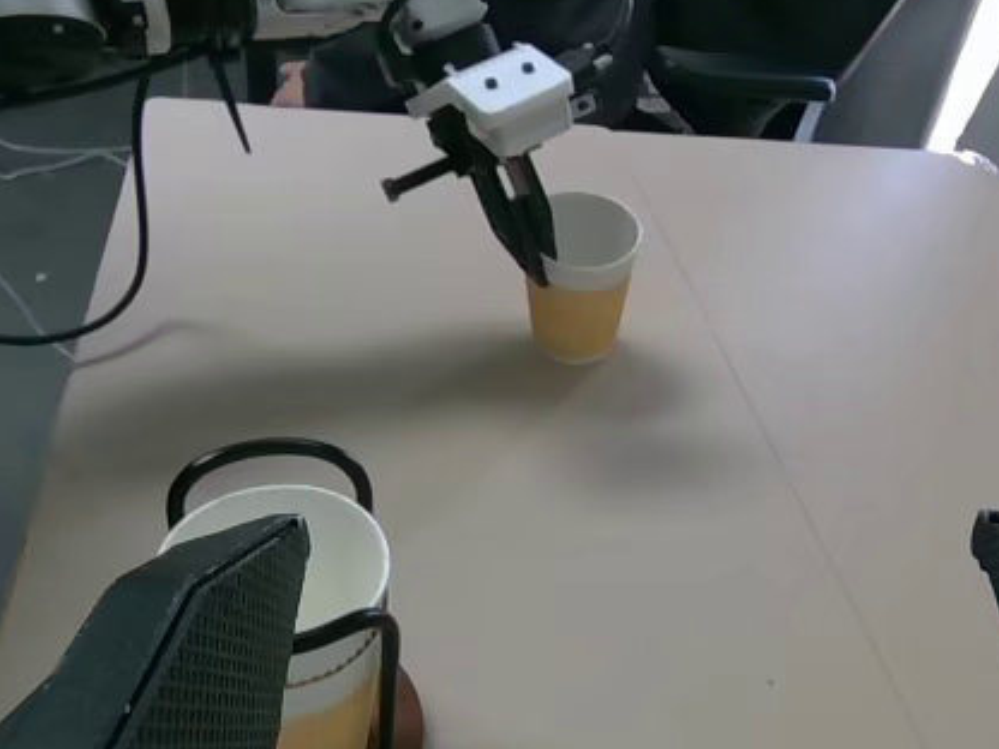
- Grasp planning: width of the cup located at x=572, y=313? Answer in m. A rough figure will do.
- 0.05 meters
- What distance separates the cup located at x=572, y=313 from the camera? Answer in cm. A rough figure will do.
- 56 centimeters
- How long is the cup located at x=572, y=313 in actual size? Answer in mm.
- 106 millimeters
